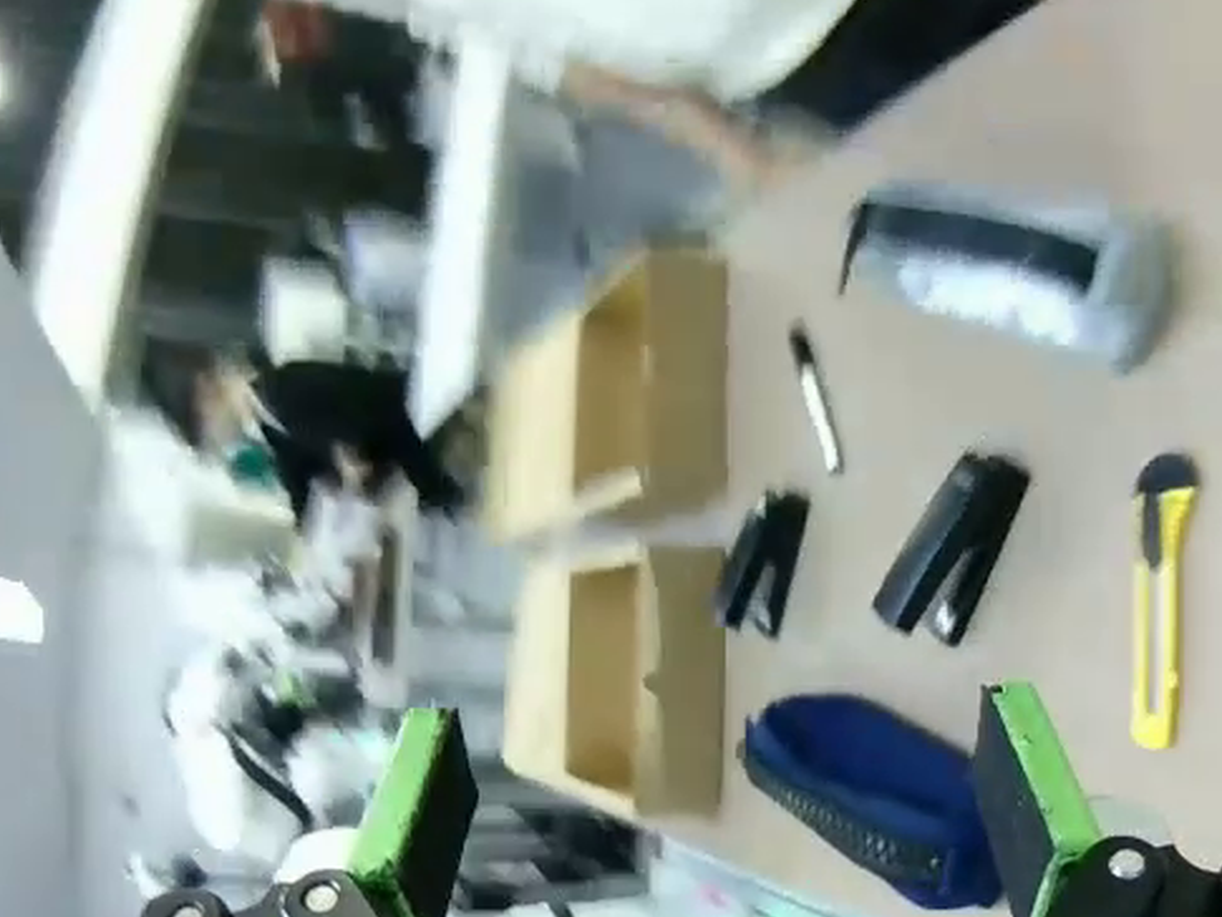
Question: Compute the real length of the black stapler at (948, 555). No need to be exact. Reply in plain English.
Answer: Taking its longest dimension, the black stapler at (948, 555) measures about 12cm.

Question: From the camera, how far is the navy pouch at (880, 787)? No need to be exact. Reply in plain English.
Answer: In this image, the depth of the navy pouch at (880, 787) is roughly 52cm.

